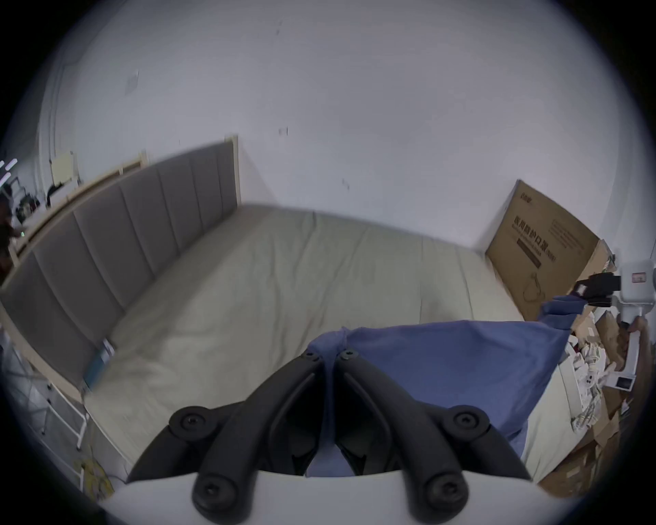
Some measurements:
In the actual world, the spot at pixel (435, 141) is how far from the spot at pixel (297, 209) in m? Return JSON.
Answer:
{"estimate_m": 0.763}
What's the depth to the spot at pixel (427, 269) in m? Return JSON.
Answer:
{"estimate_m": 0.711}
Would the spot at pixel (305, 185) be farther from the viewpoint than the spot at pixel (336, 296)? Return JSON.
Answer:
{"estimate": true}
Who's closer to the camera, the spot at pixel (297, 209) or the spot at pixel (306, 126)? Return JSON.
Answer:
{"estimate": "spot at pixel (306, 126)"}
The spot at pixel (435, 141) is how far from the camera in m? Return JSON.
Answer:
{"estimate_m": 0.678}
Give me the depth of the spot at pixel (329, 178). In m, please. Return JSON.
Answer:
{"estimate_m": 0.882}
